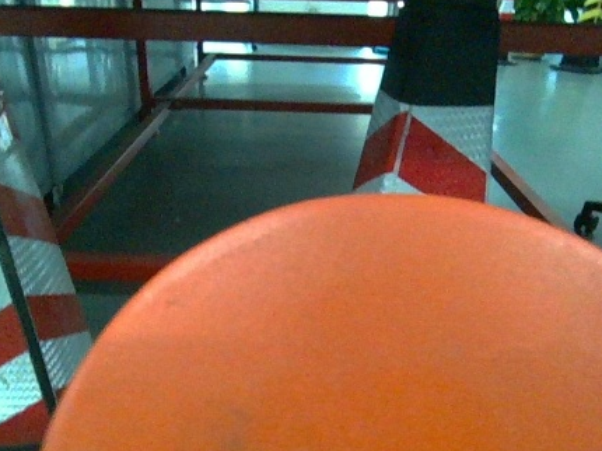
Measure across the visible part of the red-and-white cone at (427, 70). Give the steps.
True size ≈ 11.5 cm
Opposite edges: (386, 67), (495, 76)
Apparent size = √((495 − 386)² + (76 − 67)²) = 109 px
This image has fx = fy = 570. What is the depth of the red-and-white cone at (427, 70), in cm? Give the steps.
Distance = focal length × true size ÷ apparent size = 570 × 11.5 ÷ 109 = 60.1 cm
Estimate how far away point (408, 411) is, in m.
0.07
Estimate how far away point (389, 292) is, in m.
0.08
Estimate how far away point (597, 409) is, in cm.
7.3
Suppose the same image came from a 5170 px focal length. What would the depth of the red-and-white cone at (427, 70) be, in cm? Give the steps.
Distance = focal length × true size ÷ apparent size = 5170 × 11.5 ÷ 109 = 545.5 cm
